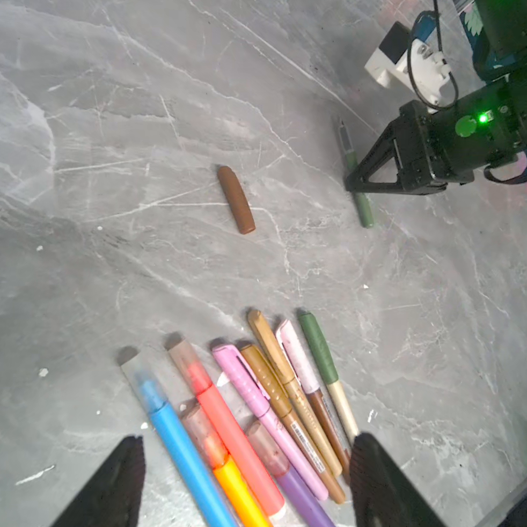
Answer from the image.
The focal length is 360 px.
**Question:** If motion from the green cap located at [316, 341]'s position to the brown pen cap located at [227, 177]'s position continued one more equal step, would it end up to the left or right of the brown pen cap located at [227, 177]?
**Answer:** left

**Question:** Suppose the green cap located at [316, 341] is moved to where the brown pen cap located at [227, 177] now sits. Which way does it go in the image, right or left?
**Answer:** left

